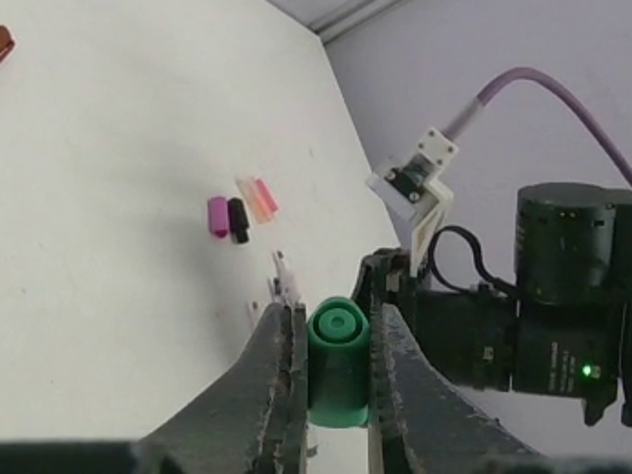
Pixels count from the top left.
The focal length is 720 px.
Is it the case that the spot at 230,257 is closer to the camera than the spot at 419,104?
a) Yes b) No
a
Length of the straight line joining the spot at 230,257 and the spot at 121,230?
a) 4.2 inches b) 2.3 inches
a
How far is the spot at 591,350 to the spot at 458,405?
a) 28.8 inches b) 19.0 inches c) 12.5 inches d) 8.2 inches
c
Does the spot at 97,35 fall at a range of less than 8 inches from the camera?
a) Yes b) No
b
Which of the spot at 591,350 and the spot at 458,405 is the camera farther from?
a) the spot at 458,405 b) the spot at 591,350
b
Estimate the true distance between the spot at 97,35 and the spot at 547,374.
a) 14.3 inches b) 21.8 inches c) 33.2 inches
a
